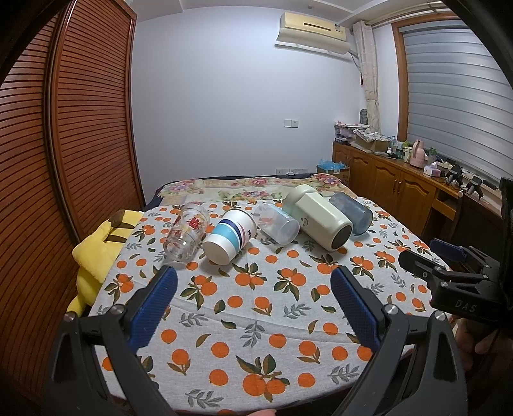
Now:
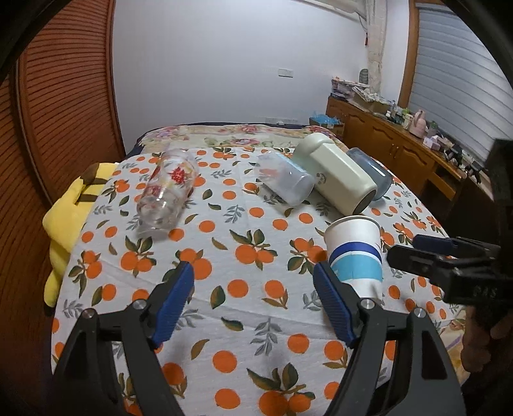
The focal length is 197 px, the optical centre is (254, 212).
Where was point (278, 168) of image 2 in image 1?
[273, 216]
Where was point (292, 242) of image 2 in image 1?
[279, 271]
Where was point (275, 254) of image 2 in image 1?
[265, 279]
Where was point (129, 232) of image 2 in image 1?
[156, 263]
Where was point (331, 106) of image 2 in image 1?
[337, 151]
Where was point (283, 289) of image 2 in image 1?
[269, 302]
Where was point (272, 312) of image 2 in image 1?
[258, 318]
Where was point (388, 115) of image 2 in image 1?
[389, 152]
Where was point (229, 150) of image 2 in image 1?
[236, 204]
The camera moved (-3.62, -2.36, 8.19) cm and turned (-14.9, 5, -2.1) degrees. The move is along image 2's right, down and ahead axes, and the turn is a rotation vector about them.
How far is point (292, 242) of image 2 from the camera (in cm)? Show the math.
In image 1: (279, 271)
Lens distortion: small
With the camera's turn undone = (279, 271) rotated by (14.9, -5, 2.1) degrees = (260, 218)
Shift in x = 260 − 292 = -32 px
Pixels from centre = 260 − 254 = 6 px
Depth = (focal length × move right − pixels from centre × move ahead) / shift = (197 × (-3.62) − 6 × 8.19) / (-32) = (-713.14 − 49.14) / (-32) = -762.28 / (-32) = 23.8 cm
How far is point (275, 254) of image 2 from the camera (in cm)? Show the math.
In image 1: (265, 279)
Lens distortion: small
With the camera's turn undone = (265, 279) rotated by (14.9, -5, 2.1) degrees = (246, 225)
Shift in x = 246 − 275 = -29 px
Pixels from centre = 246 − 254 = -8 px
Depth = (focal length × move right − pixels from centre × move ahead) / shift = (197 × (-3.62) − (-8) × 8.19) / (-29) = (-713.14 − (-65.52)) / (-29) = -647.62 / (-29) = 22.3 cm
